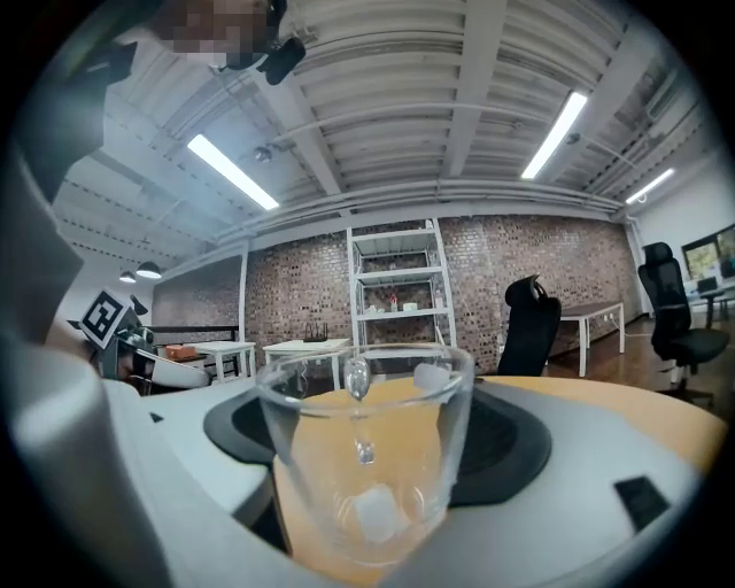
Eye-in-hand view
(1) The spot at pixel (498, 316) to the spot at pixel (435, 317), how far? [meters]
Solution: 0.89 m
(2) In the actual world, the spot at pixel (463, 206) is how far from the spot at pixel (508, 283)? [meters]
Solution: 1.31 m
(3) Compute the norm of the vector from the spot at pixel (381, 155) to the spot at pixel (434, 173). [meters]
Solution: 0.86 m
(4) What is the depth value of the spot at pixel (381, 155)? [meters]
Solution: 1.86 m
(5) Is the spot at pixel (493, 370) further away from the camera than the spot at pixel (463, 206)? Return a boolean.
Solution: false
